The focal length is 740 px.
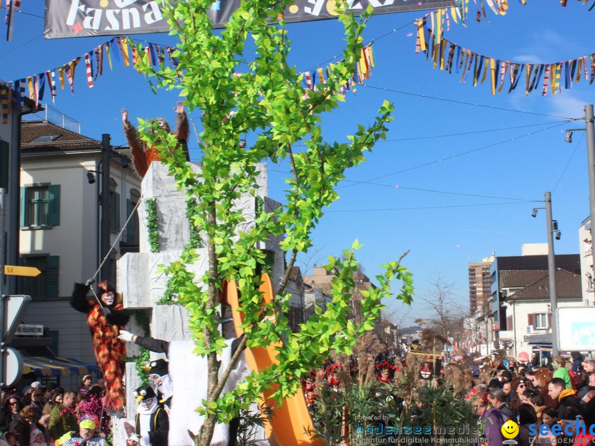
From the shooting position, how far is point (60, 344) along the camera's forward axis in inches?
1179

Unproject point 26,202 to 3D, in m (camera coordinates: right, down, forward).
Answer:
(-11.10, -0.85, 30.61)

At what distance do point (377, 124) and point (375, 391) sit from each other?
268cm

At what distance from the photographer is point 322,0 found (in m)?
6.01

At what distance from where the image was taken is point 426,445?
19.9 feet

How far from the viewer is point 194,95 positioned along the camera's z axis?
4492 millimetres

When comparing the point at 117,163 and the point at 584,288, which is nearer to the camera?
the point at 117,163

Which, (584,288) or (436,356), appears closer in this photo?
(436,356)

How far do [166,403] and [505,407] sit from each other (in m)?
3.79

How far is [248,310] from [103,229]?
1415 centimetres

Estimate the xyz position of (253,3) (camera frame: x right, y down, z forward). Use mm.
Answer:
(-273, -1372, 4634)

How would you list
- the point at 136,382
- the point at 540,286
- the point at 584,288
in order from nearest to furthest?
the point at 136,382, the point at 584,288, the point at 540,286

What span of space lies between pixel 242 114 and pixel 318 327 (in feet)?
4.61

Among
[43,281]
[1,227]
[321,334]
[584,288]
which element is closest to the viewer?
[321,334]

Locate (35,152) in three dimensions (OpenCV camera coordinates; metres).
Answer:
(-10.89, -2.92, 30.96)

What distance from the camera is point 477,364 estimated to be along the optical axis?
476 inches

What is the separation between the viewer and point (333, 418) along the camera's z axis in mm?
6148

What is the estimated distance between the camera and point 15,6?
765 cm

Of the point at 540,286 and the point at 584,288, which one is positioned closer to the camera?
the point at 584,288

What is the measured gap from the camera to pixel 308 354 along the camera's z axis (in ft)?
14.4

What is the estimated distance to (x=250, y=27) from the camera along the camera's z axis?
4.59 meters

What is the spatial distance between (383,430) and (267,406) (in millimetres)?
988

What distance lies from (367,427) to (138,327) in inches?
132
